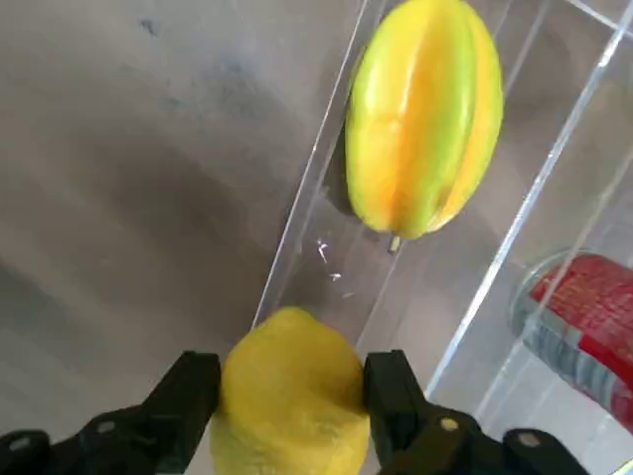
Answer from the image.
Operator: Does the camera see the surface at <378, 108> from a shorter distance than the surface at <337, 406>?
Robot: No.
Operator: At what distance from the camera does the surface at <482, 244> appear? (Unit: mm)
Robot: 251
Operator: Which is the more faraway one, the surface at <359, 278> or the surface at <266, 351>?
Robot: surface at <359, 278>
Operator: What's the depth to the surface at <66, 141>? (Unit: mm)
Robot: 179
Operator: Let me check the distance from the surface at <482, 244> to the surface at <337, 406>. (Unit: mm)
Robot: 169
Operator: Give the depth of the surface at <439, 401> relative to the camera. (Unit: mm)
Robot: 296
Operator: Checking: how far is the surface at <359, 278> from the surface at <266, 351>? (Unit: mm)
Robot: 115
